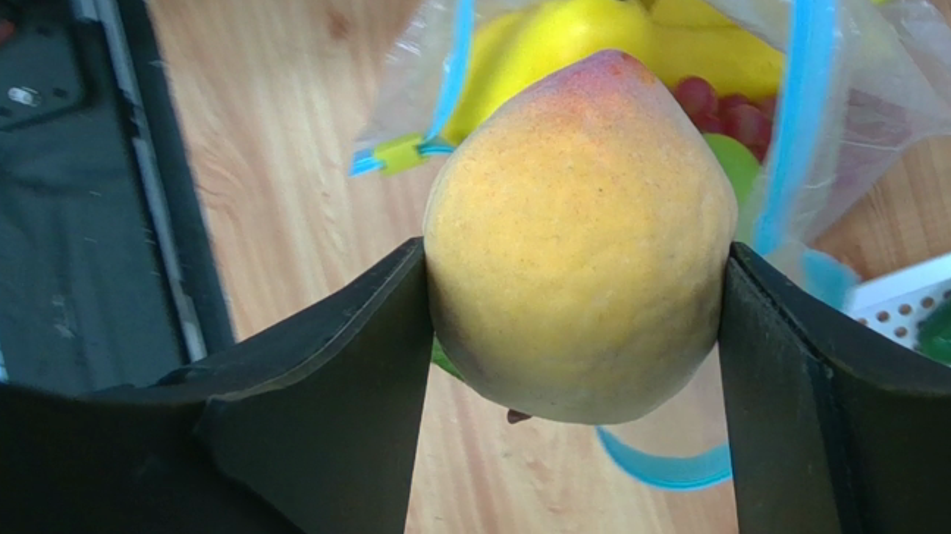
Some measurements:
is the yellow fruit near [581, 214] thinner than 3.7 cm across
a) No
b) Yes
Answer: a) No
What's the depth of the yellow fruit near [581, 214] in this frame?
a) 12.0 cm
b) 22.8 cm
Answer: a) 12.0 cm
